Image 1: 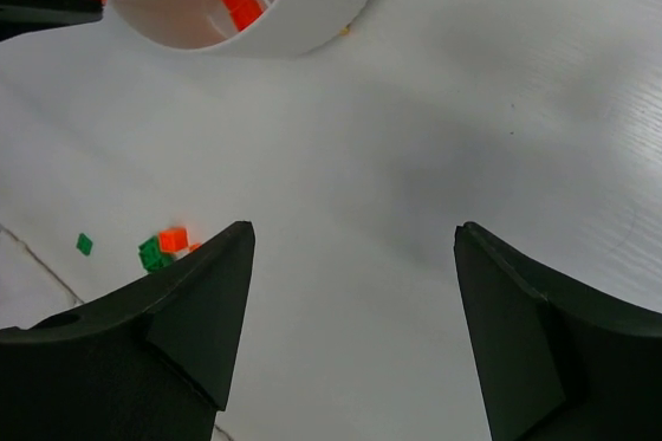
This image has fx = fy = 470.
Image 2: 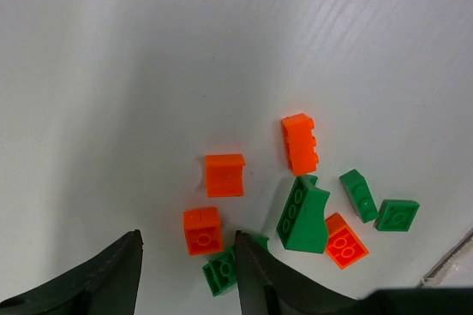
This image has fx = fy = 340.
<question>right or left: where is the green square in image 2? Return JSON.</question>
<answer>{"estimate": "right"}</answer>
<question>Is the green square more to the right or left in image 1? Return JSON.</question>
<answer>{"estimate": "left"}</answer>
